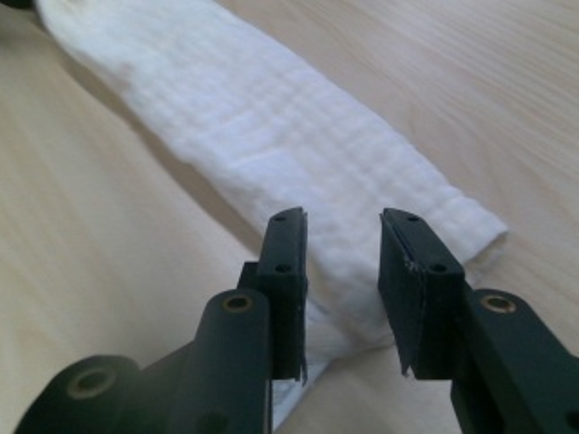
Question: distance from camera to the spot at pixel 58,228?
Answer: 16.9cm.

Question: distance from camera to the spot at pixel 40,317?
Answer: 14.9cm.

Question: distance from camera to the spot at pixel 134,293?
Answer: 15.0cm.

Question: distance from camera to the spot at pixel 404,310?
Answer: 8.1cm.

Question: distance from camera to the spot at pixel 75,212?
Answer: 17.2cm.

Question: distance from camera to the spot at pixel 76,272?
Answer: 15.7cm.

